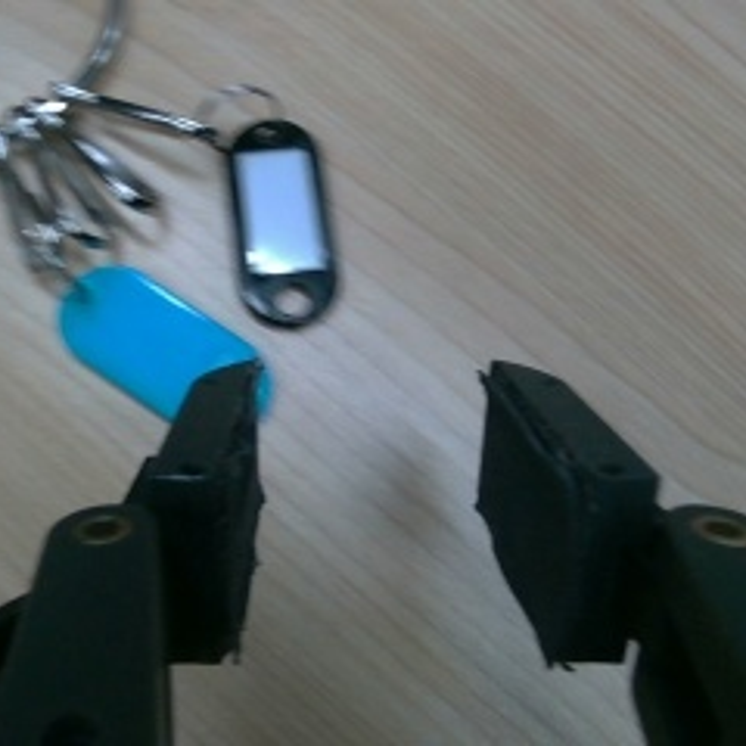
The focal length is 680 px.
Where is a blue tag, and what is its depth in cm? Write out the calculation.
Location: (153, 340)
Edges: (137, 398), (195, 310)
Span in pixels = sqrt((195 - 137)^2 + (398 - 310)^2) = 105 px
Actual span ≈ 2.2 cm
Depth = focal length * actual span / span in pixels = 680 * 2.2 / 105 = 14.2 cm
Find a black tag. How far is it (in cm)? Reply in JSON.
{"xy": [281, 222], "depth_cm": 14.5}
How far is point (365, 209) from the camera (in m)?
0.150
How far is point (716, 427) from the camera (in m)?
0.143
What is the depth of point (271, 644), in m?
0.127
